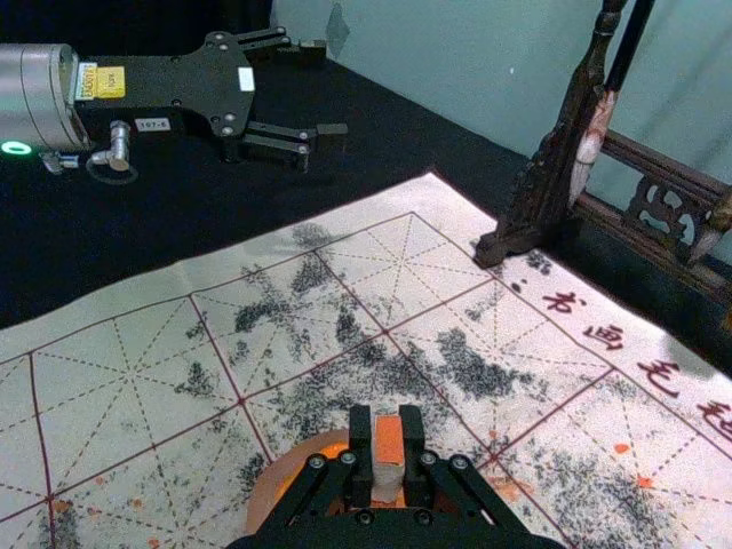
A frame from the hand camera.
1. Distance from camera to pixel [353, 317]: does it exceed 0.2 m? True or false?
True.
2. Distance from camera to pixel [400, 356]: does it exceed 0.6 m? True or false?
False.
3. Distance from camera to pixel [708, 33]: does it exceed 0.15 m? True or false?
True.
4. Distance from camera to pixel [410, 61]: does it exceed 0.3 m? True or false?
True.
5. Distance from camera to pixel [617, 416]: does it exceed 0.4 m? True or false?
False.
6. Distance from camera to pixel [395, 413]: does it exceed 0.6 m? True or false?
False.
